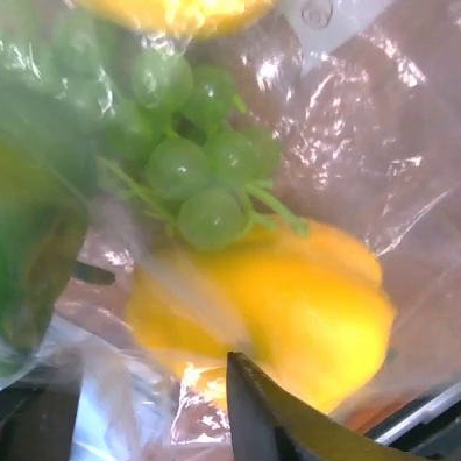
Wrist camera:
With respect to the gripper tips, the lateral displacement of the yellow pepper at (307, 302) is 47 millimeters right.
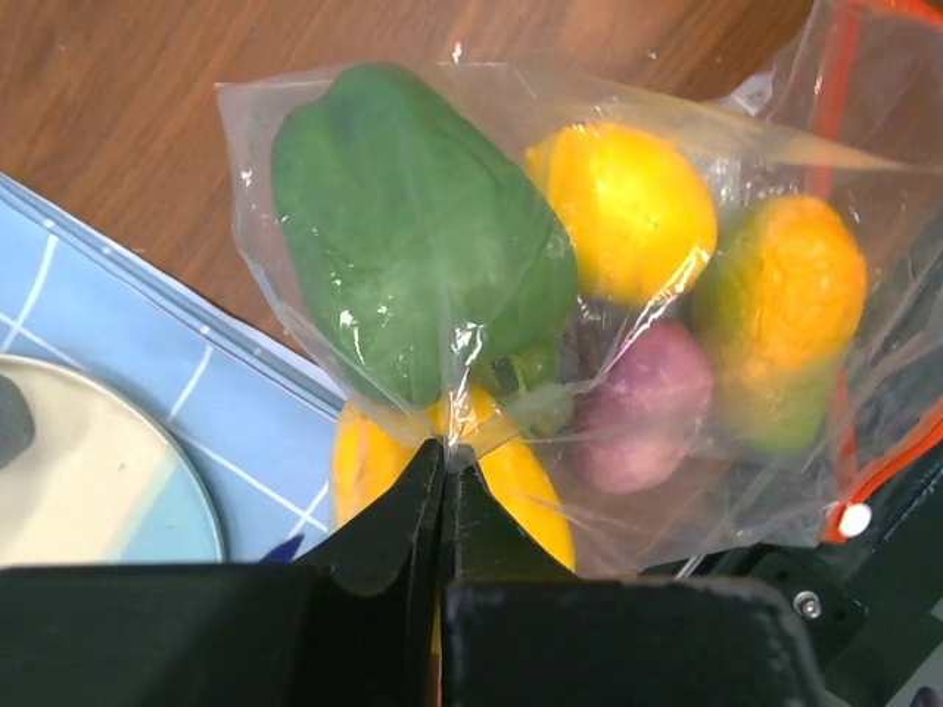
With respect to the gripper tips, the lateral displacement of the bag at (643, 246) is 68 millimeters right.
